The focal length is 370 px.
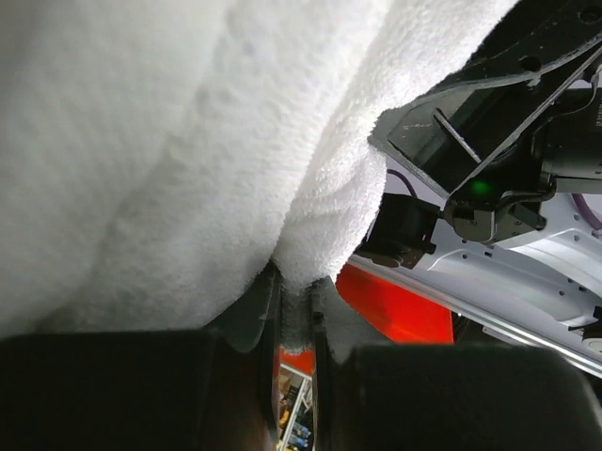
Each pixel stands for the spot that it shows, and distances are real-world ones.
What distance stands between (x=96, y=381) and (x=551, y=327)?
3.587ft

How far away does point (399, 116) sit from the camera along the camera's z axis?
137 millimetres

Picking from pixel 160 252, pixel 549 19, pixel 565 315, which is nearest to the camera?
pixel 160 252

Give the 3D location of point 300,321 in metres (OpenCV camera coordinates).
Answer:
(-0.001, 0.034, 0.136)

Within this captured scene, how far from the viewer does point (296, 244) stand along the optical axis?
0.130 meters

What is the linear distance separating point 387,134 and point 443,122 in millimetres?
36

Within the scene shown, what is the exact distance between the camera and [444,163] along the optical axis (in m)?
0.182

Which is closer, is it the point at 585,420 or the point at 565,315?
the point at 585,420

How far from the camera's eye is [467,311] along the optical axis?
0.917 m

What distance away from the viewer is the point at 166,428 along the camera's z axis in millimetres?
33

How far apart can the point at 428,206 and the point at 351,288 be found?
0.452 m

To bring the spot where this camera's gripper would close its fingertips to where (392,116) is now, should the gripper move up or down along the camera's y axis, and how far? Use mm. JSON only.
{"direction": "up", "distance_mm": 60}

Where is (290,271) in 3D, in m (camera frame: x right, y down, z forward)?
(-0.004, 0.015, 0.132)

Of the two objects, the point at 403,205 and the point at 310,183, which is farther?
the point at 403,205

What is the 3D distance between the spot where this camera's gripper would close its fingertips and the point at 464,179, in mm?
100

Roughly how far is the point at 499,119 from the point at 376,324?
70.1 centimetres

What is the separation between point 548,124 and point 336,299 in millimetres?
212

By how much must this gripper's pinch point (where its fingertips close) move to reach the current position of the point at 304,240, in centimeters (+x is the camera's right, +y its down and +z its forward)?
(0.3, -1.5, -2.0)

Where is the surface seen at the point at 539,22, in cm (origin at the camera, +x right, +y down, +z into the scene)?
(10.4, -9.1, 15.9)

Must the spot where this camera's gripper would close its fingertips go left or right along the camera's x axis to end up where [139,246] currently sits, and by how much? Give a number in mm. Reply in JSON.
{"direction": "left", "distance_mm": 34}

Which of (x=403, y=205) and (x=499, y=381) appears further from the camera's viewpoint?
(x=403, y=205)

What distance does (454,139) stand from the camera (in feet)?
0.576

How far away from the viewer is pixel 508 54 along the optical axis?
0.151 metres

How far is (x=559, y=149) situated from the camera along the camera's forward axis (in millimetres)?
231

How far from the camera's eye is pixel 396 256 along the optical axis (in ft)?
1.453

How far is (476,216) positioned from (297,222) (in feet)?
0.721

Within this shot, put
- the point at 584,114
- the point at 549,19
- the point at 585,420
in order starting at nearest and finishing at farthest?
the point at 585,420 < the point at 549,19 < the point at 584,114
